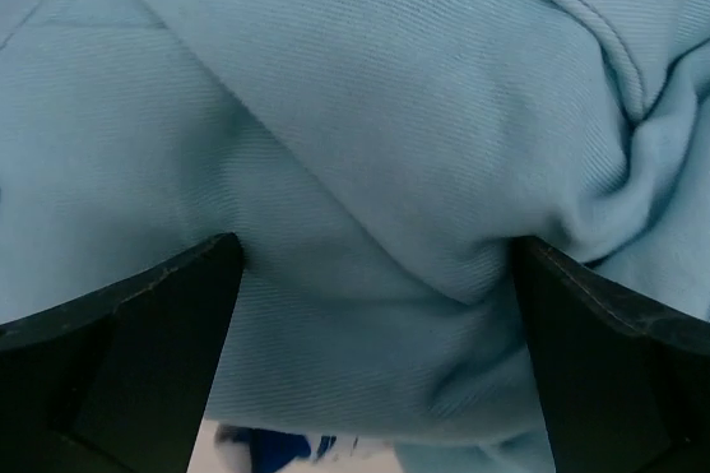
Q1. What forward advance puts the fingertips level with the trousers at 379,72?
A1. Approximately 16 mm.

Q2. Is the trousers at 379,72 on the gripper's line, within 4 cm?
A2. Nope.

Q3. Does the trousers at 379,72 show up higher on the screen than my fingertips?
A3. Yep.

